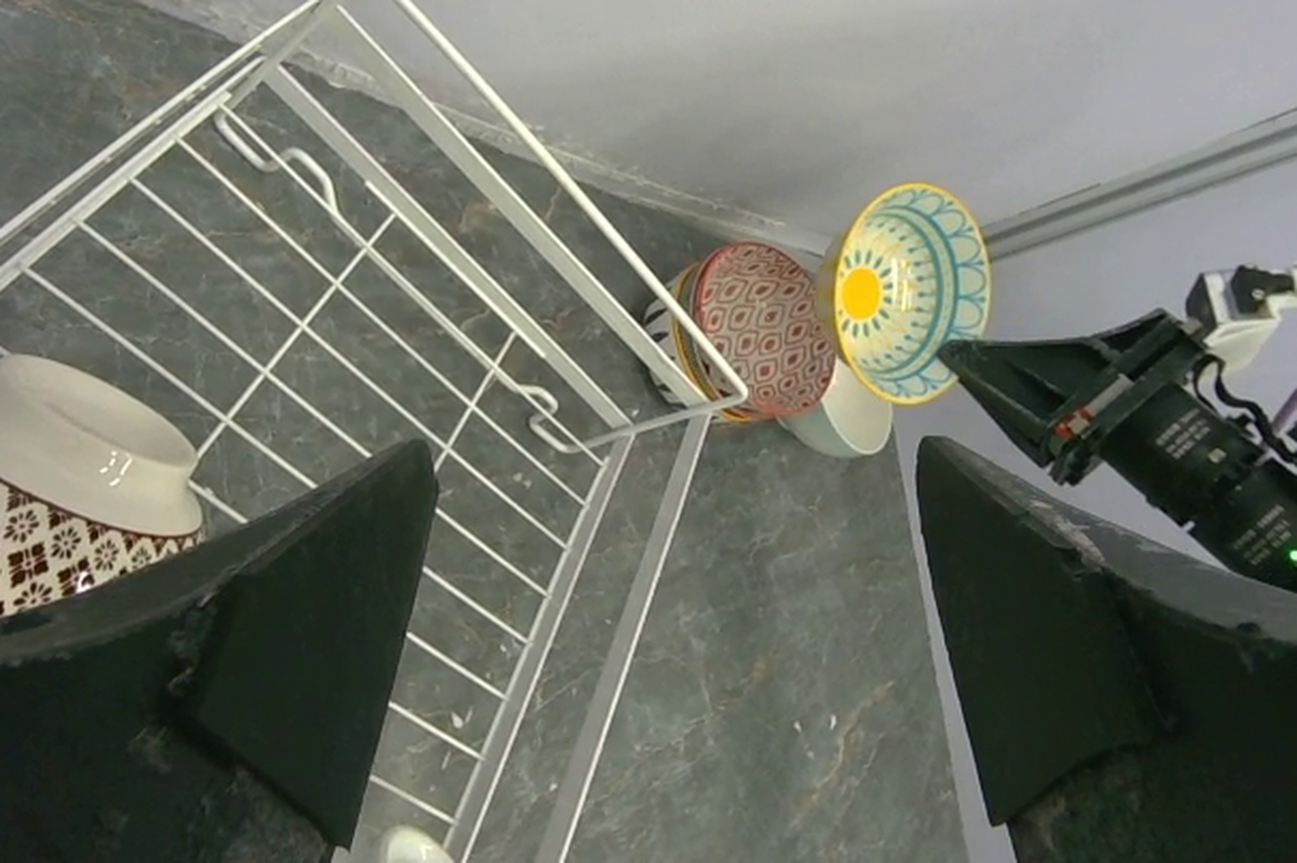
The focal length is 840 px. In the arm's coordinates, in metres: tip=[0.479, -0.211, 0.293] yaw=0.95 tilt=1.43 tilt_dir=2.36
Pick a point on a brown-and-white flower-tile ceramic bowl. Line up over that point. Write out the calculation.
Brown-and-white flower-tile ceramic bowl: at (88, 468)
Where the gripper would land: (139, 627)
Gap right in the picture: about -0.058 m
Gap up in the picture: about 0.016 m
Picture right, in the arm's axes = (cos(yaw), sin(yaw)) = (cos(0.95), sin(0.95)) = (0.582, 0.813)
Picture up, in the arm's axes = (-sin(yaw), cos(yaw)) = (-0.813, 0.582)
Move = gap right * picture right + gap up * picture up = -0.058 * (0.582, 0.813) + 0.016 * (-0.813, 0.582) = (-0.047, -0.038) m
Target = tip + move = (0.479, -0.211) + (-0.047, -0.038) = (0.432, -0.249) m
Length of the move = sqrt((-0.047)^2 + (-0.038)^2) = 0.060 m
Already lined up (within 0.02 m)? 0.060 >= 0.02, so no
